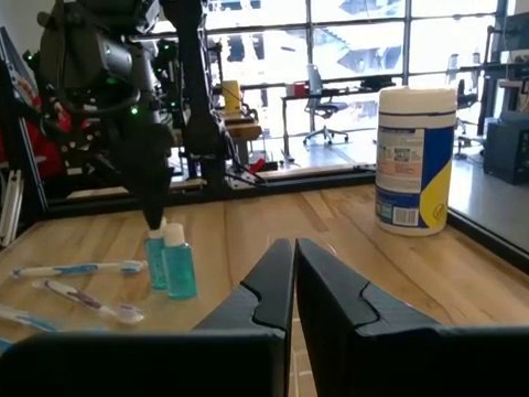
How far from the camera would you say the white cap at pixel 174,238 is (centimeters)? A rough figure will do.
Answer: I'd estimate 40 cm.
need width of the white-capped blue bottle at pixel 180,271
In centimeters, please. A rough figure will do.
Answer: I'd put it at 3 cm.
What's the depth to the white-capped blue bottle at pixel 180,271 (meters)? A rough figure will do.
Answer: It's about 0.41 m away.
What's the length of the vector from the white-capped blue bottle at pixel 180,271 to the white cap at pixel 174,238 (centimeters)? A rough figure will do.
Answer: roughly 4 cm
